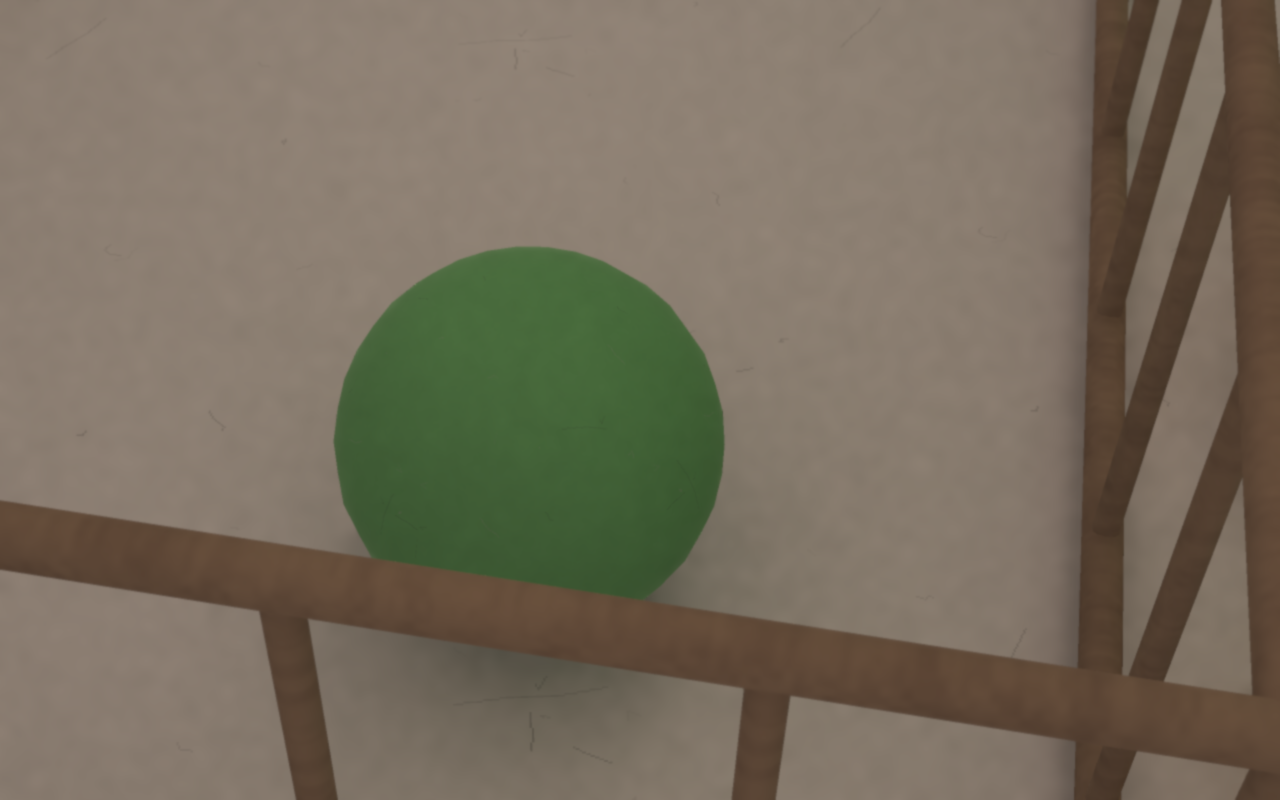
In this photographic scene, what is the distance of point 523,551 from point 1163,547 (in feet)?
0.365

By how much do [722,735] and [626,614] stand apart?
0.374ft

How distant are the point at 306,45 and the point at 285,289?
71mm

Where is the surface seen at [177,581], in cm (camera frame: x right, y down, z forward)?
(-4.3, 1.7, 18.2)

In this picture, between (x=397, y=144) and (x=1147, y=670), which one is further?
(x=397, y=144)

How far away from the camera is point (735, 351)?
0.341 metres

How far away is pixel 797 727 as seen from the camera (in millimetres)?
289

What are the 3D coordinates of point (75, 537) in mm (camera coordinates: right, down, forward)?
(-53, 13, 183)

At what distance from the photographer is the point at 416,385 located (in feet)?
0.867

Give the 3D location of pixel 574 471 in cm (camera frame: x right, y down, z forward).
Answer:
(-0.9, 0.9, 26.0)

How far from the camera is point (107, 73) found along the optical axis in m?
0.388

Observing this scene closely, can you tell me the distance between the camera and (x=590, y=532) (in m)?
0.263

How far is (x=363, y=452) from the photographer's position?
27.0cm

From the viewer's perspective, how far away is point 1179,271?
10.40 inches

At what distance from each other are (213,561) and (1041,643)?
15.7 cm

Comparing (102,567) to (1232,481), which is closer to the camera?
(102,567)

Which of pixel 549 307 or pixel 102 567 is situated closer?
pixel 102 567

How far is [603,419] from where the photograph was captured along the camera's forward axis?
26.2 centimetres

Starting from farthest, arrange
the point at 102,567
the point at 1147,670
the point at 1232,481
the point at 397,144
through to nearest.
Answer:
the point at 397,144
the point at 1147,670
the point at 1232,481
the point at 102,567

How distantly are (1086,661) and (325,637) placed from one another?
0.373 ft

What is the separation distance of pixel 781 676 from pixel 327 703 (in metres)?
0.129

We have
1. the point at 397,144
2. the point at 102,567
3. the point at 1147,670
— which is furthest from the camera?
the point at 397,144

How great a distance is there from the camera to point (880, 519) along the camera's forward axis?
1.036 feet
